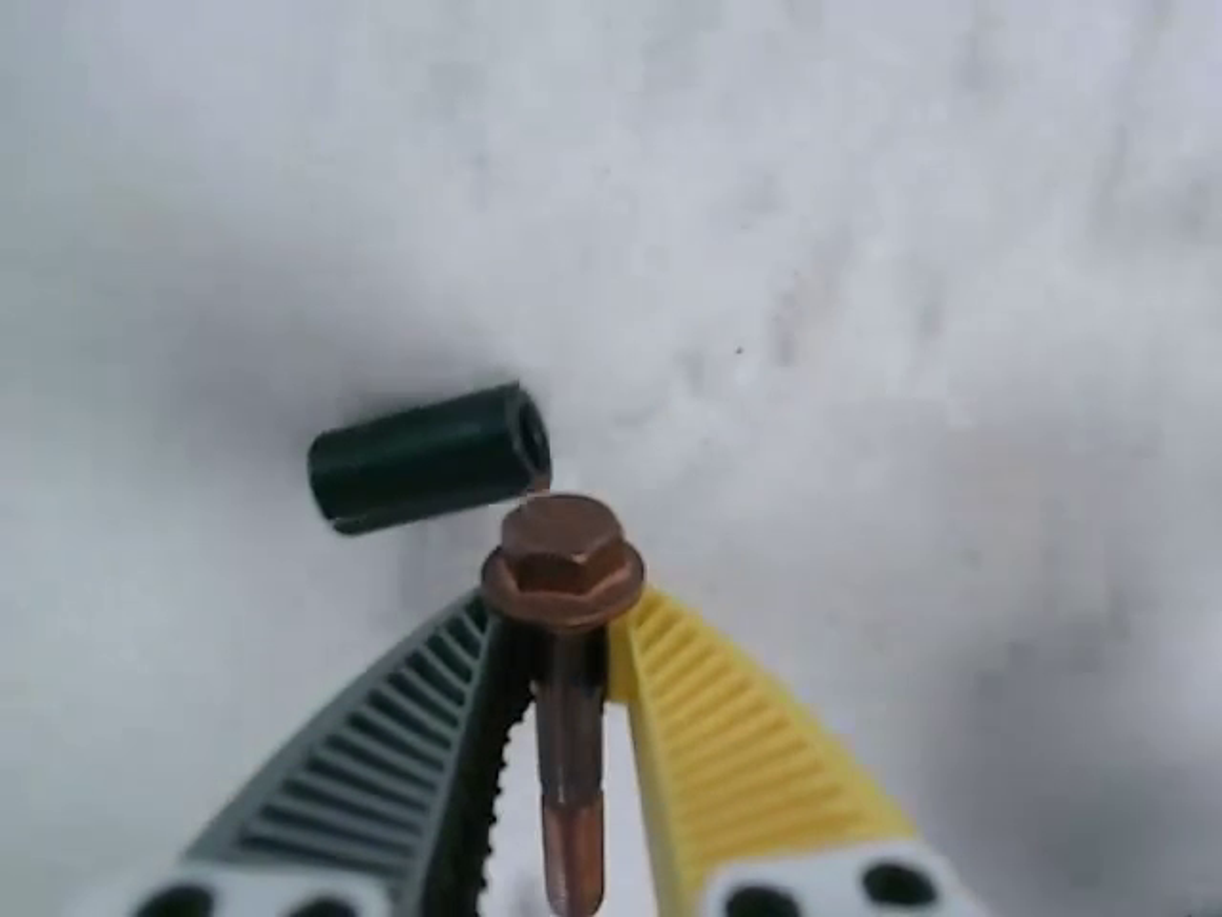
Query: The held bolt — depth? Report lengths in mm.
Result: 123
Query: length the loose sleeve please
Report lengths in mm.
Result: 39
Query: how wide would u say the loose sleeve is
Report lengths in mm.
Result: 18
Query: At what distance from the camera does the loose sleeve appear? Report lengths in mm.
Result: 134
